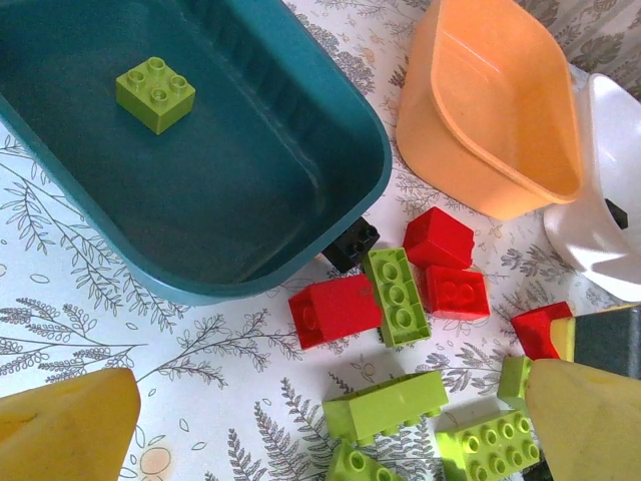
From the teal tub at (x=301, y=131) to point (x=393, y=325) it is 0.144 m.
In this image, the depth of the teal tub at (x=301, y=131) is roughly 0.270 m.
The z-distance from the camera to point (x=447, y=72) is 0.410 m.
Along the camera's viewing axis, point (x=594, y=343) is 0.228 m out.
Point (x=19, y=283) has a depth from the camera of 0.180 m.
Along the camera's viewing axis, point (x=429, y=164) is 0.307 m out.
